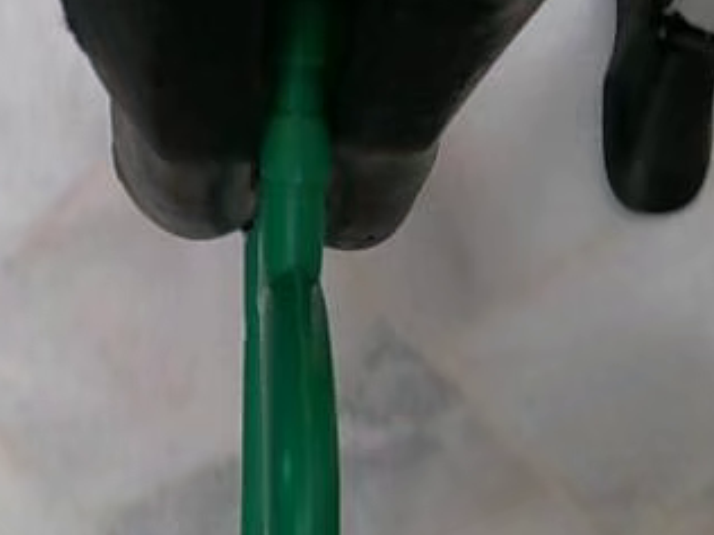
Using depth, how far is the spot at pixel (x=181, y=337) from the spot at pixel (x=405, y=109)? Roughly 0.563 meters.
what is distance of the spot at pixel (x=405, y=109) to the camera Roughly 0.070 meters.
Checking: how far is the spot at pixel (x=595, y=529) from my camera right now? Roughly 0.649 meters.
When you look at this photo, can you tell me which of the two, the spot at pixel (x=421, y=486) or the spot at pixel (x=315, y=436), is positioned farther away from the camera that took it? The spot at pixel (x=421, y=486).
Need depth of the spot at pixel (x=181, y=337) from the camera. Roughly 0.616 meters.
